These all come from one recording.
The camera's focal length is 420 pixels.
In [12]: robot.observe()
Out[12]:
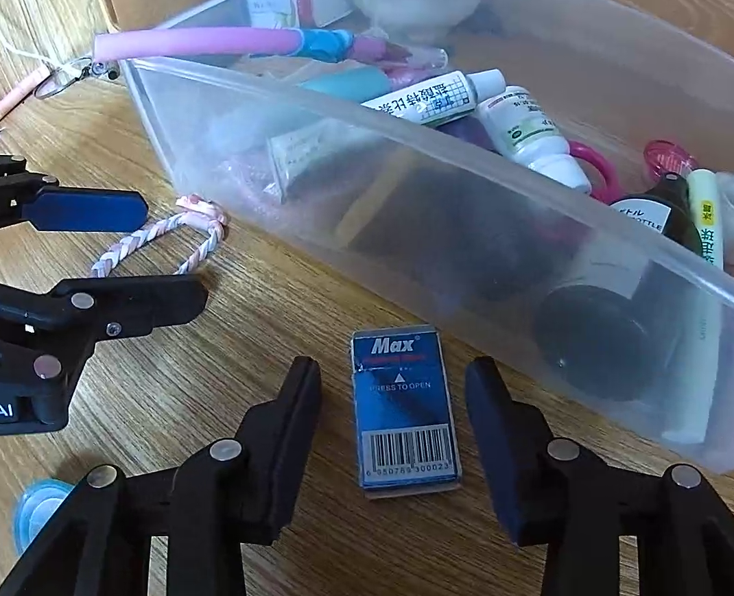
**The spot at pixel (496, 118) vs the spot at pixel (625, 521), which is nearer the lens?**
The spot at pixel (625, 521)

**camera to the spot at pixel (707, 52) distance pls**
Approximately 117 mm

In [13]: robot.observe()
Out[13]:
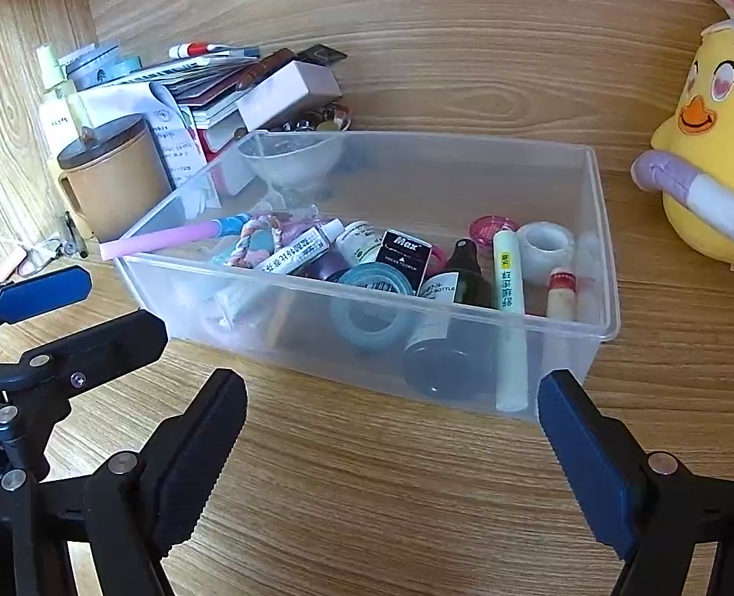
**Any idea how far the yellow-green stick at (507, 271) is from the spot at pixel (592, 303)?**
Approximately 66 mm

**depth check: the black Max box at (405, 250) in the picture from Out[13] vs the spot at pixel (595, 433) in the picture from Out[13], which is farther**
The black Max box at (405, 250) in the picture from Out[13]

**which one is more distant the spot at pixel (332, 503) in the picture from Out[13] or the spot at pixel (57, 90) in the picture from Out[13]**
The spot at pixel (57, 90) in the picture from Out[13]

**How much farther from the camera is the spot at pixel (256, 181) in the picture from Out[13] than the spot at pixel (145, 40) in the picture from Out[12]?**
228 mm

